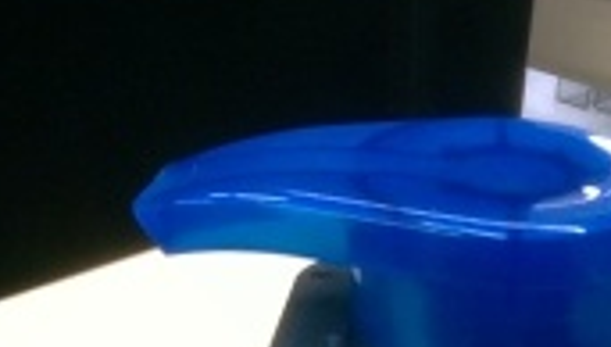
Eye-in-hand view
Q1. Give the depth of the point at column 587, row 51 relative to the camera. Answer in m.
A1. 1.88

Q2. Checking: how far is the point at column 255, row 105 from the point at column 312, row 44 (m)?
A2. 0.17

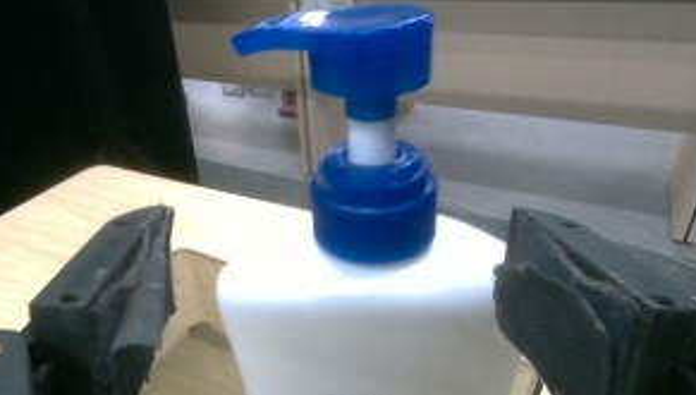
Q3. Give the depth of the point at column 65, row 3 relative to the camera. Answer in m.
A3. 1.32

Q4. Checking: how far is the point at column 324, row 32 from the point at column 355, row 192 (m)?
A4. 0.04

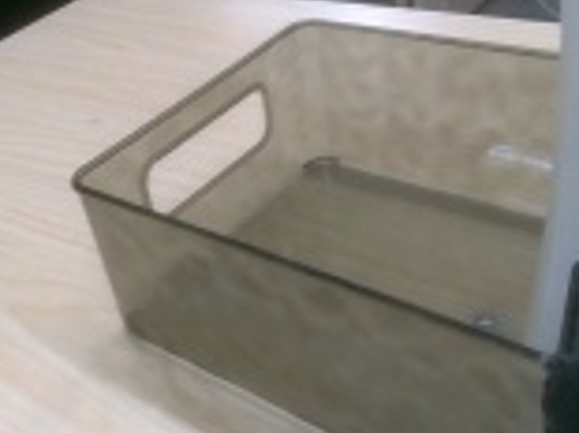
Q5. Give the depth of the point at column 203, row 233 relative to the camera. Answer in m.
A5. 0.26

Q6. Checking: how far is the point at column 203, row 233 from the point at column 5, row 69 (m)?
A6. 0.40

